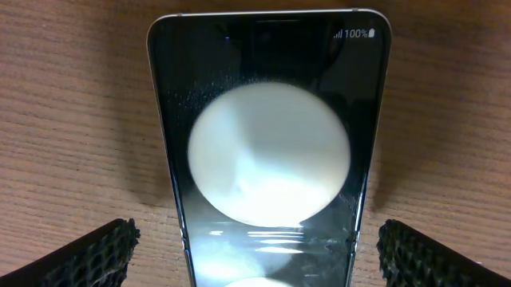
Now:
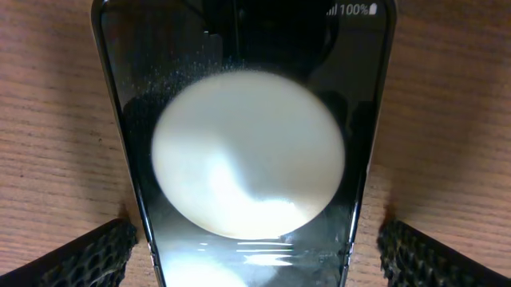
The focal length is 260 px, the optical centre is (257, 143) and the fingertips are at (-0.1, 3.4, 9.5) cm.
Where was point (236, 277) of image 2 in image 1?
[255, 262]
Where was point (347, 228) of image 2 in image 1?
[353, 218]
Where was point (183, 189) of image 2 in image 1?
[213, 181]
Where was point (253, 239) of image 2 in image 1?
[271, 227]
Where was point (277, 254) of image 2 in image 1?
[291, 242]
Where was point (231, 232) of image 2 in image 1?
[252, 220]
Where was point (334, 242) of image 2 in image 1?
[341, 231]
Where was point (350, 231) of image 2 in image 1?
[355, 221]
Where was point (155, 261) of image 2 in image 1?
[185, 245]
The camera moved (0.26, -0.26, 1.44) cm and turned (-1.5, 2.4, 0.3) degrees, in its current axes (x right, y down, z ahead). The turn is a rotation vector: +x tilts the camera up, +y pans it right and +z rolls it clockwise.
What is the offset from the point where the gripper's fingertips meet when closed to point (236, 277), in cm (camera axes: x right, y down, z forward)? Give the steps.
In image 1: (255, 262)
Lens distortion: small
Without the rotation = (255, 262) rotated by (1.5, -2.4, -0.3) degrees = (245, 254)
Disparity in y = 254 - 277 = -23 px
Pixels from centre = 254 - 143 = 111 px
Depth = (focal length * move down - pixels from centre * move ahead) / disparity = (260 * (-0.26) - 111 * 1.44) / (-23) = (-67.6 - 159.84) / (-23) = -227.44 / (-23) = 9.9 cm
Right of the camera = (x - centre x) * depth / focal length = (236 - 257) * 9.9 / 260 = -0.8 cm
Down from the camera = (y - centre y) * depth / focal length = (277 - 143) * 9.9 / 260 = 5.1 cm
Offset = (right, down, depth) - fingertips = (-0.8, 5.1, 9.9) - (-0.1, 3.4, 9.5) = (-0.7, 1.7, 0.4) cm
If I closed now, would that point be between the fingertips? maybe
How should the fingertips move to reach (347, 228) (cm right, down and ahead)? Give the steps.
In image 1: (353, 218)
Lens distortion: small
Without the rotation = (353, 218) rotated by (1.5, -2.4, -0.3) degrees = (341, 209)
Disparity in y = 209 - 228 = -19 px
Pixels from centre = 209 - 143 = 66 px
Depth = (focal length * move down - pixels from centre * move ahead) / disparity = (260 * (-0.26) - 66 * 1.44) / (-19) = (-67.6 - 95.04) / (-19) = -162.64 / (-19) = 8.6 cm
Right of the camera = (x - centre x) * depth / focal length = (347 - 257) * 8.6 / 260 = 3.0 cm
Down from the camera = (y - centre y) * depth / focal length = (228 - 143) * 8.6 / 260 = 2.8 cm
Offset = (right, down, depth) - fingertips = (3.0, 2.8, 8.6) - (-0.1, 3.4, 9.5) = (3.1, -0.6, -0.9) cm
If I closed now, would that point be between the fingertips? maybe
